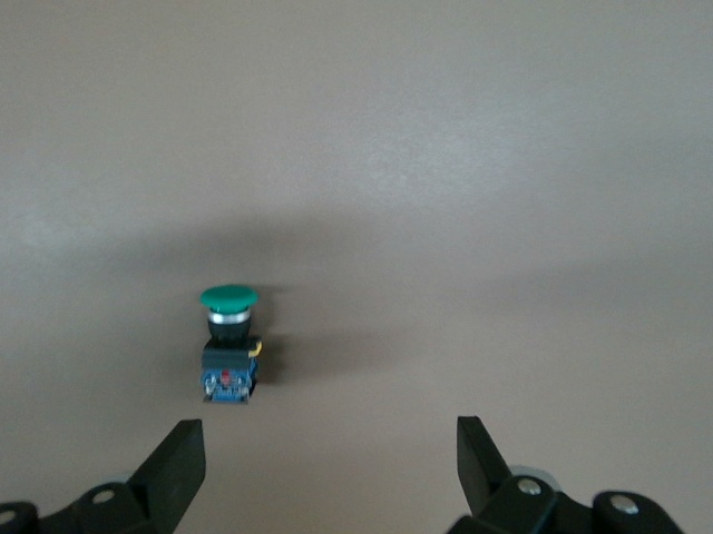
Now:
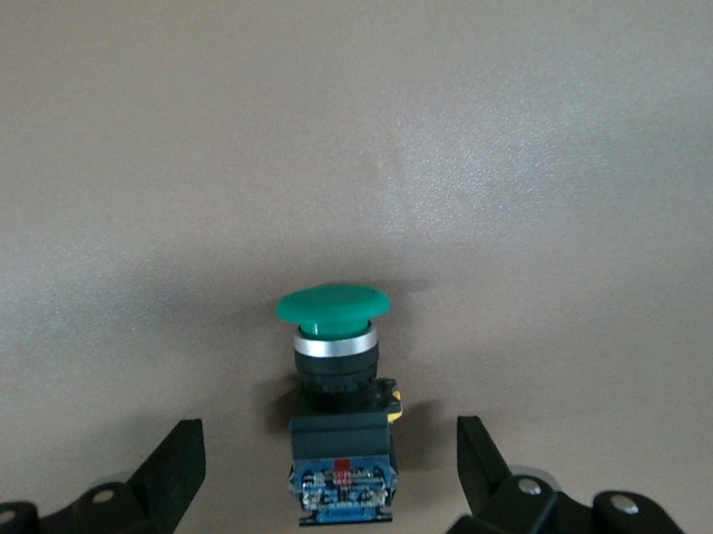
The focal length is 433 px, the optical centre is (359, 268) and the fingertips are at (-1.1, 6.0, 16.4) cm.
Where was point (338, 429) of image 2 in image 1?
[225, 356]
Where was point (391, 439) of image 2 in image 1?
[256, 365]
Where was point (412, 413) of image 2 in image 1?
[266, 351]
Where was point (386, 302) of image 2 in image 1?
[257, 297]
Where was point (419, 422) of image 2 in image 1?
[269, 356]
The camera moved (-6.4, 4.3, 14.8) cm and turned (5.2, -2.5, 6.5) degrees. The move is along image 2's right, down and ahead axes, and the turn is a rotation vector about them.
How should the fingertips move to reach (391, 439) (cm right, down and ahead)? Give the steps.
In image 1: (256, 365)
Lens distortion: small
With the camera's turn undone = (256, 365) rotated by (-5.2, 2.5, -6.5) degrees = (287, 416)
Parallax in x = 287 - 391 = -104 px
Pixels from centre = 287 - 359 = -72 px
Depth = (focal length * move right - pixels from centre * move ahead) / parallax = (433 * (-6.4) - (-72) * 14.8) / (-104) = (-2771.2 - (-1065.6)) / (-104) = -1705.6 / (-104) = 16.4 cm
Right of the camera = (x - centre x) * depth / focal length = (391 - 359) * 16.4 / 433 = 1.2 cm
Down from the camera = (y - centre y) * depth / focal length = (439 - 268) * 16.4 / 433 = 6.5 cm
Offset = (right, down, depth) - fingertips = (1.2, 6.5, 16.4) - (-1.1, 6.0, 16.4) = (2.3, 0.5, 0.0) cm
Between the fingers? maybe
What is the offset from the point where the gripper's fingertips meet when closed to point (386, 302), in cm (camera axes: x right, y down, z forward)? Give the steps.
In image 1: (257, 297)
Lens distortion: small
With the camera's turn undone = (257, 297) rotated by (-5.2, 2.5, -6.5) degrees = (282, 347)
Parallax in x = 282 - 386 = -104 px
Pixels from centre = 282 - 359 = -77 px
Depth = (focal length * move right - pixels from centre * move ahead) / parallax = (433 * (-6.4) - (-77) * 14.8) / (-104) = (-2771.2 - (-1139.6)) / (-104) = -1631.6 / (-104) = 15.7 cm
Right of the camera = (x - centre x) * depth / focal length = (386 - 359) * 15.7 / 433 = 1.0 cm
Down from the camera = (y - centre y) * depth / focal length = (302 - 268) * 15.7 / 433 = 1.2 cm
Offset = (right, down, depth) - fingertips = (1.0, 1.2, 15.7) - (-1.1, 6.0, 16.4) = (2.1, -4.8, -0.7) cm
Between the fingers? no
